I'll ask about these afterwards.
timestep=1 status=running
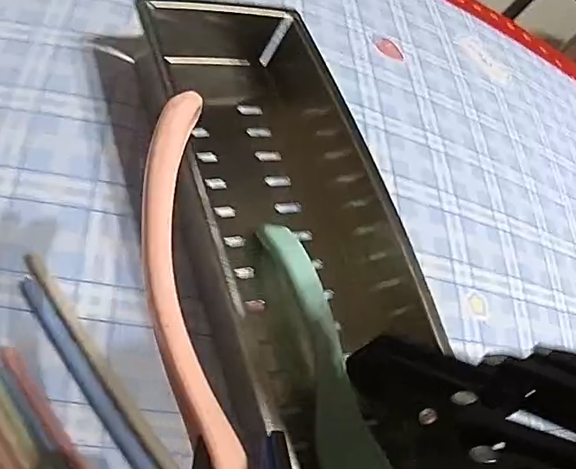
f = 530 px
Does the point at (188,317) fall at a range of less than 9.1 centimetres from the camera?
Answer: no
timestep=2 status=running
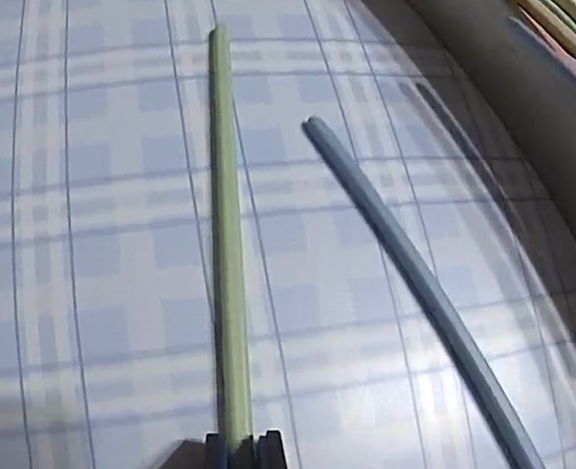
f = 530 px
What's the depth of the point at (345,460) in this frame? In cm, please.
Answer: 12.8 centimetres
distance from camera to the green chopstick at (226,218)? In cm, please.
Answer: 14.6 centimetres
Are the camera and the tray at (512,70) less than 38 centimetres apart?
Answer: yes
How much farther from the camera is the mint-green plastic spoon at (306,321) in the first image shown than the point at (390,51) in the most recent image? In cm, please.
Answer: 3.2 centimetres
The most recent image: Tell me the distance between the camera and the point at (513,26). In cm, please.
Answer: 15.6 centimetres
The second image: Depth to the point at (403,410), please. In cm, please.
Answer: 13.6 centimetres
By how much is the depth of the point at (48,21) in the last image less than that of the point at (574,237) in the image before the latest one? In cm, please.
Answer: 23.6 centimetres
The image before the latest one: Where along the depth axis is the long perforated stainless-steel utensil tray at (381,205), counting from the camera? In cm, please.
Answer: 24.6 centimetres
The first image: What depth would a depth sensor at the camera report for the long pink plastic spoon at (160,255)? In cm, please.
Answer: 12.2 centimetres
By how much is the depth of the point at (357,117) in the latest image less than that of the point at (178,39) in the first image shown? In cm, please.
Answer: 10.3 centimetres
